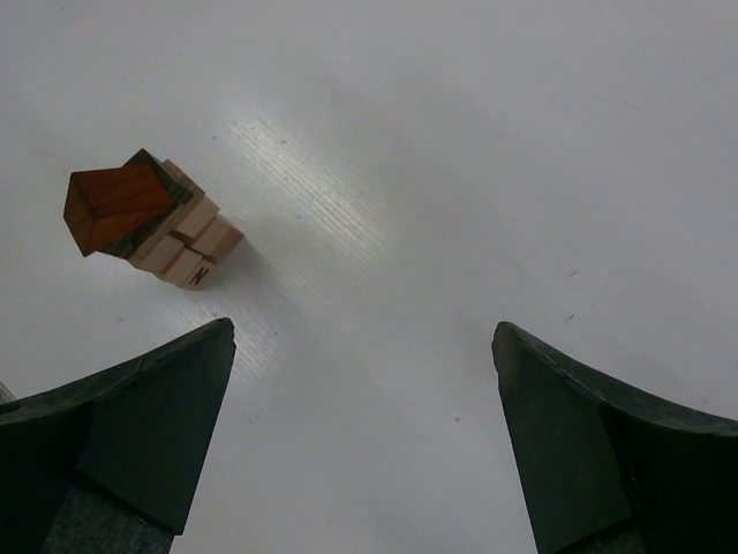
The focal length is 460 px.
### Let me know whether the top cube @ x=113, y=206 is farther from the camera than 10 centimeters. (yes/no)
Yes.

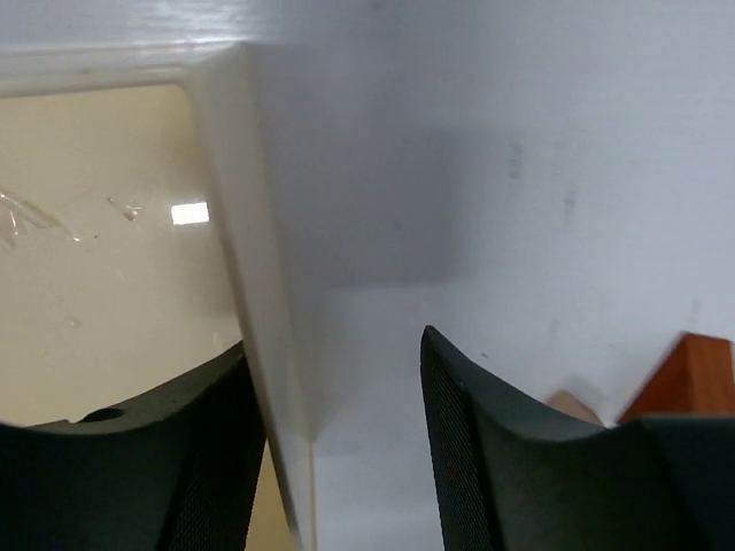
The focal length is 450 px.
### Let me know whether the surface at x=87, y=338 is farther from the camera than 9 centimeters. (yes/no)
Yes.

